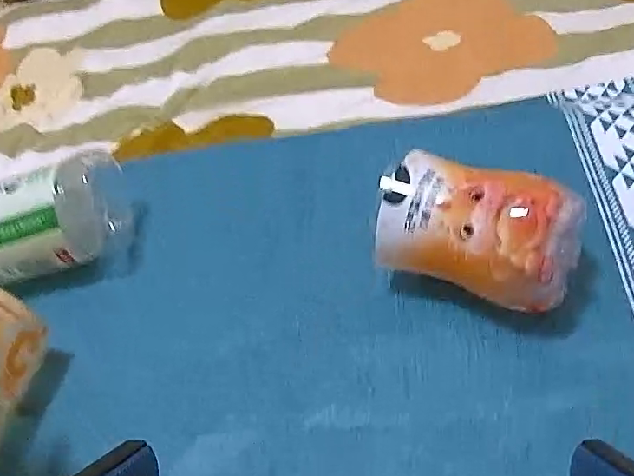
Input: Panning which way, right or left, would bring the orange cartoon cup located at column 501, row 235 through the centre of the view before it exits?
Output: Right.
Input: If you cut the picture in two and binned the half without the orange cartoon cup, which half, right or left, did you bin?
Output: Left.
